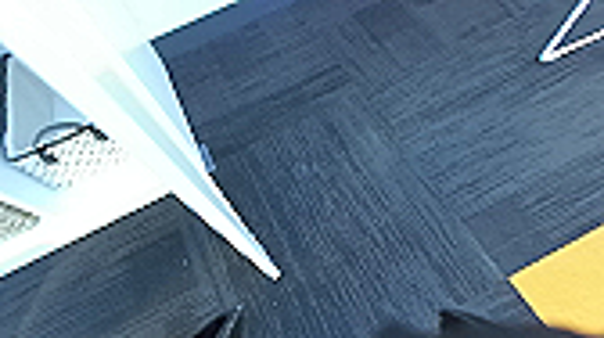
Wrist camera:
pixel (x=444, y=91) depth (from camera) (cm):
92.5
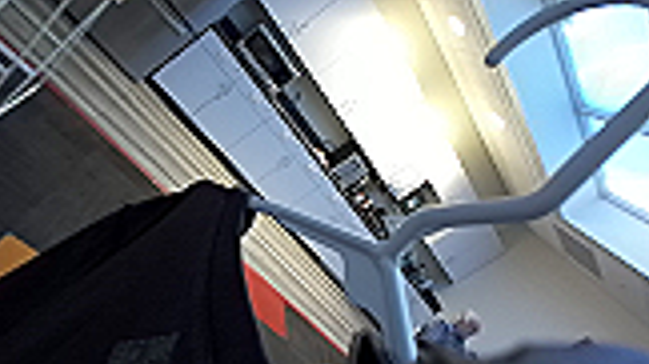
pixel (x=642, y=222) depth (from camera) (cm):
396.8
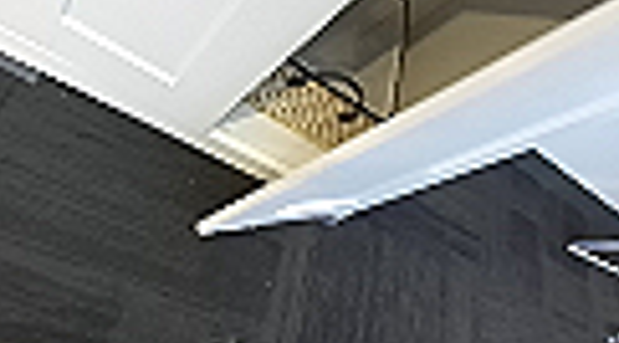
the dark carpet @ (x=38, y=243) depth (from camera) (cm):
72.4
